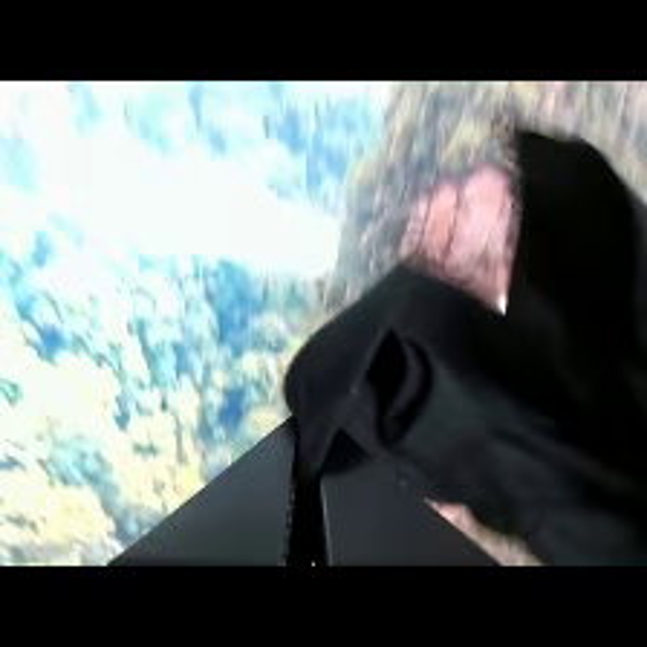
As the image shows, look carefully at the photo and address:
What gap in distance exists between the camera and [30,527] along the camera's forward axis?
32.3 centimetres

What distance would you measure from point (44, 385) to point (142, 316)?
57 mm

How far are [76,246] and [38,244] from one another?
0.017 m

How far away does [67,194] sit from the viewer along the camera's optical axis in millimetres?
327

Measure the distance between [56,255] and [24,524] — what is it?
12.6cm

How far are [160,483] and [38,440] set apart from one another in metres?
0.064

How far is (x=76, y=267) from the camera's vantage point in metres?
0.330

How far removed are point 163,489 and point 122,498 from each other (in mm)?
21

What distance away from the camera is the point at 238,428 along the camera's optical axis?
373 mm

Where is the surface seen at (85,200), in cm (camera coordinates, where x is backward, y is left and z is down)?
(-33.1, 10.3, -6.4)

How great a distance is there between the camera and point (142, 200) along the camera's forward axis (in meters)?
0.344

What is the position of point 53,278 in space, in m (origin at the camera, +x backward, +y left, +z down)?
(-0.325, 0.116, -0.027)

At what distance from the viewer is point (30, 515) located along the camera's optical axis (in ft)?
1.059

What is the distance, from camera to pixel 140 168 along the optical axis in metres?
0.343

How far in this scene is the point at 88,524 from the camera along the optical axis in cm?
33.6

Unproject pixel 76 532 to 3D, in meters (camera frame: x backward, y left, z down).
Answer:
(-0.333, 0.108, 0.095)

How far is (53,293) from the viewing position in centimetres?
32.5
